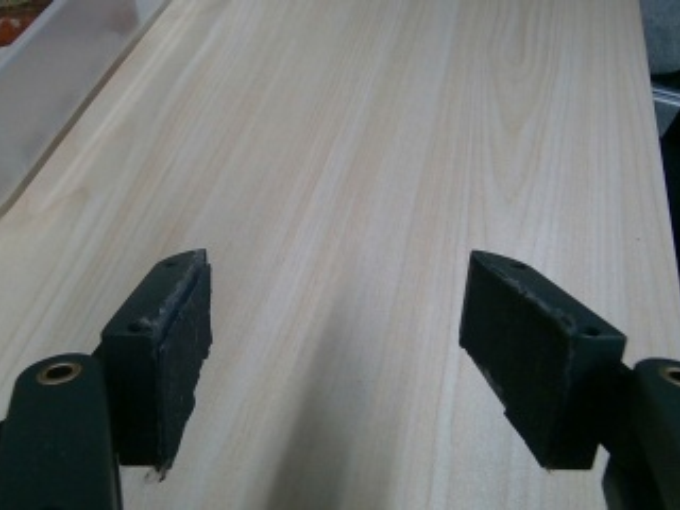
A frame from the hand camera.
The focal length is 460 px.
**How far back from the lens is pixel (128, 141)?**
Approx. 19.2 centimeters

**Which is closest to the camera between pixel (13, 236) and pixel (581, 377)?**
Pixel (581, 377)

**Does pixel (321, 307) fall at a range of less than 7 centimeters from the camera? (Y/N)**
N

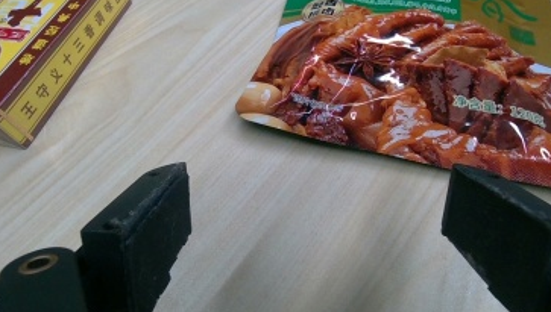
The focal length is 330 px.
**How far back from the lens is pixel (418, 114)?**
Approx. 14.9 centimeters

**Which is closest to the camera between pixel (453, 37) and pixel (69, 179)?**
Pixel (69, 179)

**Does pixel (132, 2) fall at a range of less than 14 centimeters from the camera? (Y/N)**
N

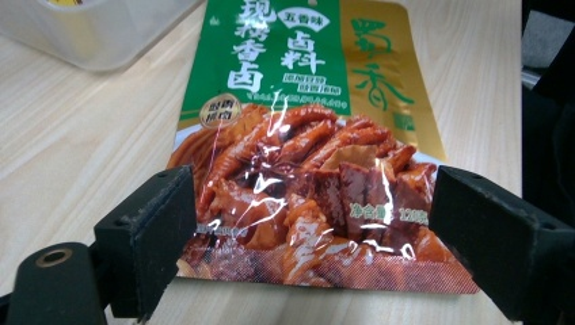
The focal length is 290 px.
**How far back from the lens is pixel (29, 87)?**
Approx. 18.2 centimeters

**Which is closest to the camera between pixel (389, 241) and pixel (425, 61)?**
Pixel (389, 241)

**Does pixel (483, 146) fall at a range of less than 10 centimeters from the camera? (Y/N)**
N

